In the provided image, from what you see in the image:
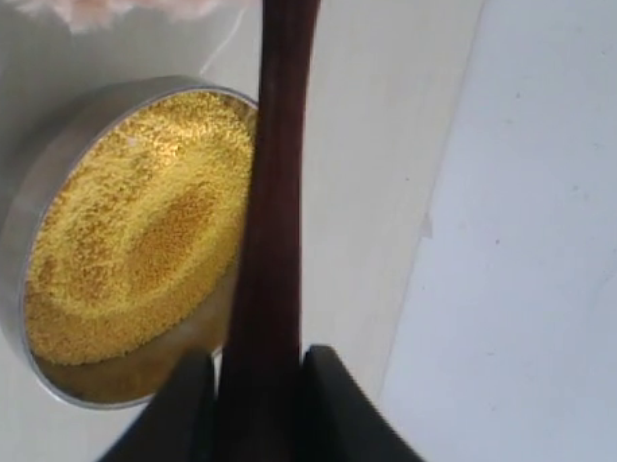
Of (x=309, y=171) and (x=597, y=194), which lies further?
(x=597, y=194)

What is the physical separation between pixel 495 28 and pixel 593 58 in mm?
75

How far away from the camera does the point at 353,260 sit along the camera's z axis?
1.704 ft

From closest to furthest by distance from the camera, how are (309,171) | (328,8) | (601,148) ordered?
1. (328,8)
2. (309,171)
3. (601,148)

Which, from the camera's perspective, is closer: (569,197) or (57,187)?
(57,187)

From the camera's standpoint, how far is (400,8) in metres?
0.430

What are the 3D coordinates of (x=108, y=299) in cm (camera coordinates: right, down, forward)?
(-8.1, 2.8, 26.4)

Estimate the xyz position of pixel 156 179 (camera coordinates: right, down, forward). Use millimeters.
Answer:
(-61, -21, 264)

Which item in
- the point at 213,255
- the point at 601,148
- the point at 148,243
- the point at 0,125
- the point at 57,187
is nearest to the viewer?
the point at 57,187

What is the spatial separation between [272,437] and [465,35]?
1.516 feet

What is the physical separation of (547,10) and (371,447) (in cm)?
46.8

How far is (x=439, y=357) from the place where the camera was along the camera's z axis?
60.9 centimetres

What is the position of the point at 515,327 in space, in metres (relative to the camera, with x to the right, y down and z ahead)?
(0.166, 0.078, 0.556)

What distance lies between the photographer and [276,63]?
0.109 meters

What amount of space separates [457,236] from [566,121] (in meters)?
0.128

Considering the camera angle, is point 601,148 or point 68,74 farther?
point 601,148

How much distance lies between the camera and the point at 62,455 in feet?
1.159

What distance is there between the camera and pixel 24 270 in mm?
212

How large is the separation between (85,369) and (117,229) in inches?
2.61

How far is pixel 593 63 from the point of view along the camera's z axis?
47.4 centimetres

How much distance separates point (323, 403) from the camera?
0.312ft

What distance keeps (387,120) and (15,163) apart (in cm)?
29.4

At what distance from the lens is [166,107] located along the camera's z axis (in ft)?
0.830
